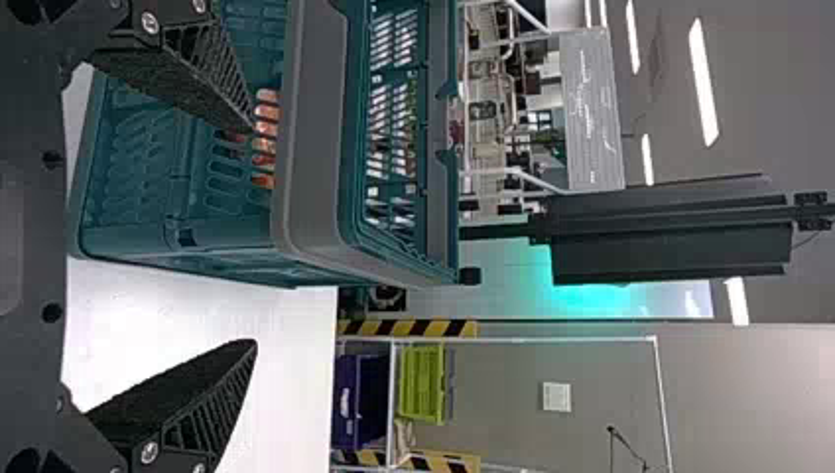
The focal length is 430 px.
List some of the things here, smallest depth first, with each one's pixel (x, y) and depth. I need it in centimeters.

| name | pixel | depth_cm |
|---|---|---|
| teal plastic basket | [158, 186] | 32.4 |
| lime green crate | [422, 369] | 188.6 |
| dark blue crate | [361, 383] | 188.7 |

